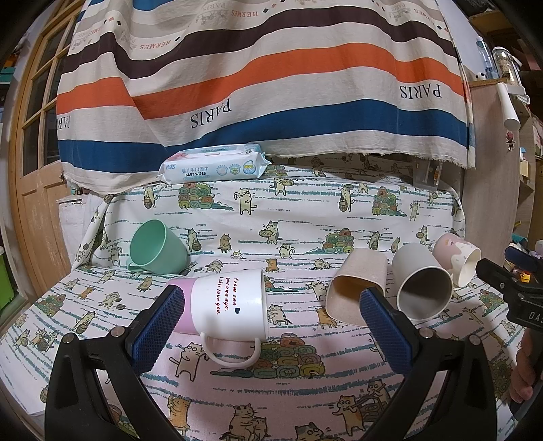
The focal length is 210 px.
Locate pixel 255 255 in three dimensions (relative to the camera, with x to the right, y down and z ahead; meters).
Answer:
(-0.031, 0.059, 0.414)

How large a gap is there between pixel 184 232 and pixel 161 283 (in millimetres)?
123

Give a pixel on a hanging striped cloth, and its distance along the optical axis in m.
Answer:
[265,75], 0.364 m

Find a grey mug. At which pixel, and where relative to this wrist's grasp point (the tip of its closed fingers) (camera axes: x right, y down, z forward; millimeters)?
(424, 288), offset (248, 65, 127)

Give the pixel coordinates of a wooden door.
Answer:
(37, 170)

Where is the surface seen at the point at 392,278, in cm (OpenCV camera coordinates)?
(22.2, 9.5, 32.6)

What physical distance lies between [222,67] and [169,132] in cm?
20.1

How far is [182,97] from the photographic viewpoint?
0.36 metres

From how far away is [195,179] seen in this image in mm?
375

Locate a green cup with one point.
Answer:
[158,248]

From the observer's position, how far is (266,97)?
387 mm

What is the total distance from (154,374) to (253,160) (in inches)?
14.30

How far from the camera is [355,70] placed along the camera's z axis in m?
0.31

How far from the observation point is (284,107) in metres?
0.39

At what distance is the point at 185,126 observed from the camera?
41.5cm

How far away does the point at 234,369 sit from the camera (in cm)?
17.0

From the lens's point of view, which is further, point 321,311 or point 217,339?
point 321,311

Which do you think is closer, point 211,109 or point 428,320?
point 428,320

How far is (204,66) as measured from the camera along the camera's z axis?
1.118ft

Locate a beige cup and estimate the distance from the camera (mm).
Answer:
[356, 288], 297 mm

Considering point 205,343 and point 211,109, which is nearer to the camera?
point 205,343

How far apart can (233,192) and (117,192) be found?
256 millimetres
